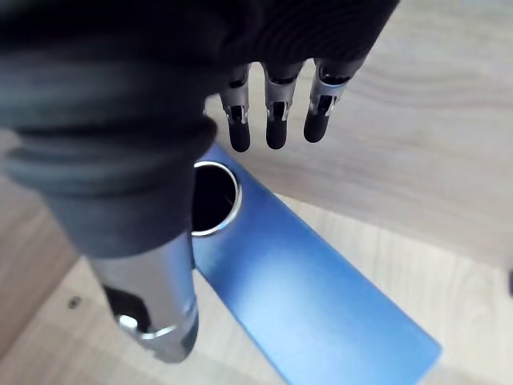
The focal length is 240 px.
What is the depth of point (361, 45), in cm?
6.9
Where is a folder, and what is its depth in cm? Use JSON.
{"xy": [313, 297], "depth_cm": 11.5}
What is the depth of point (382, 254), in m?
0.32
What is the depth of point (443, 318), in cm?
29.4
